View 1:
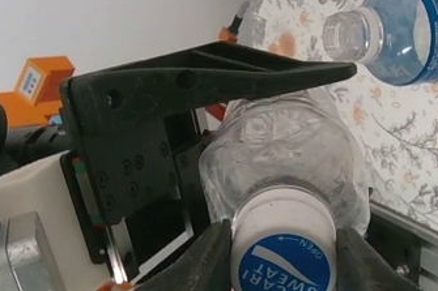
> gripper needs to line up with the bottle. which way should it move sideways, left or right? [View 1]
right
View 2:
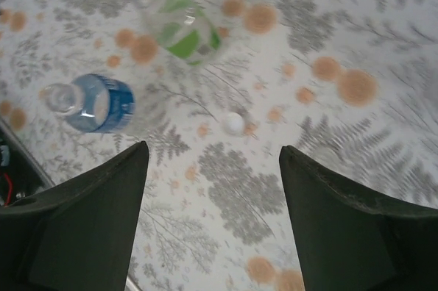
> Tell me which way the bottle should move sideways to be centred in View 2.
right
